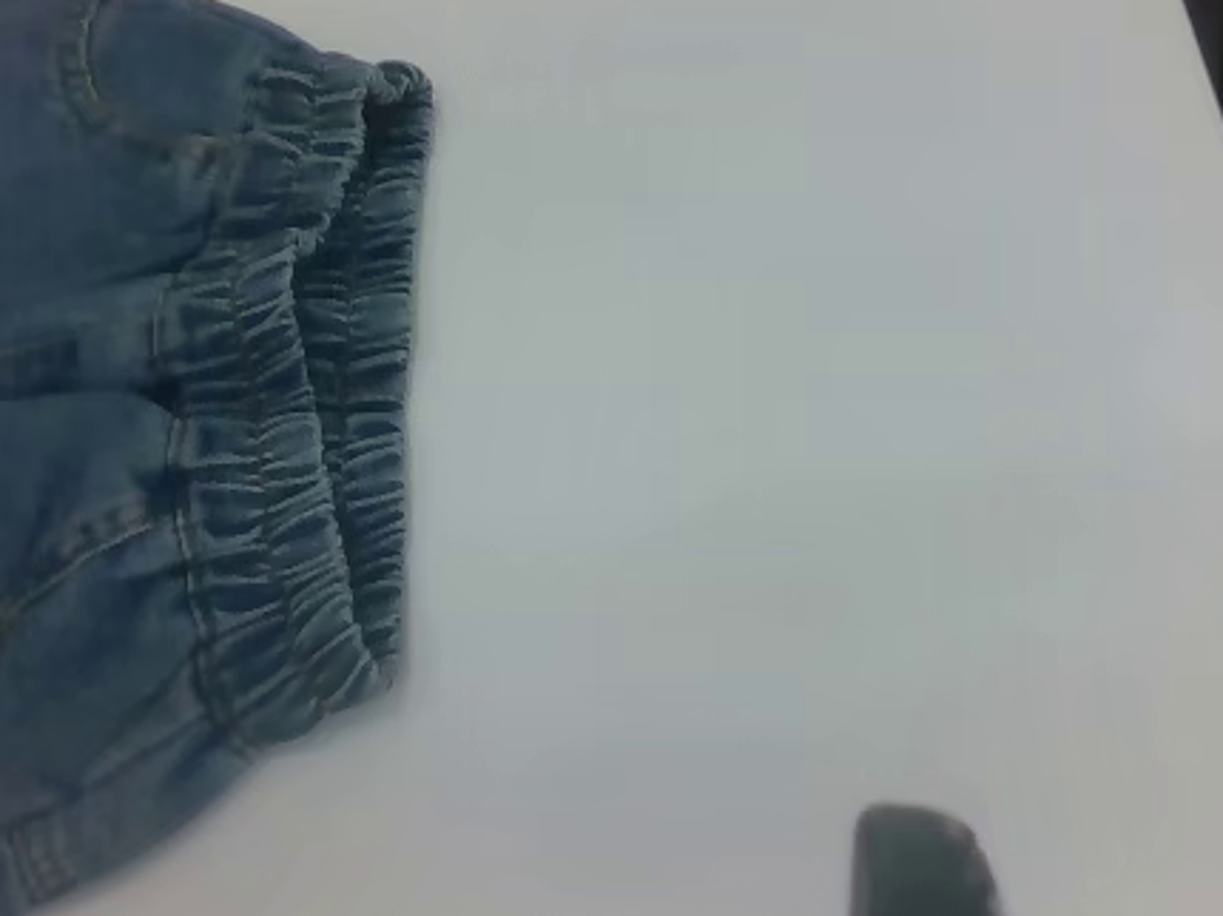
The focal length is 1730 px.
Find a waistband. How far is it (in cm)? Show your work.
Pixel: (300, 419)
Opposite edges: (179, 393), (403, 406)
Size in pixels = sqrt((403 - 179)**2 + (406 - 393)**2) = 224 px
True size ~ 6.5 cm
Depth = focal length * true size / size in pixels = 1730 * 6.5 / 224 = 50.2 cm
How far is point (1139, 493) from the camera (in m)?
0.467
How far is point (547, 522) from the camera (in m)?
0.483
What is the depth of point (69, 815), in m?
0.444
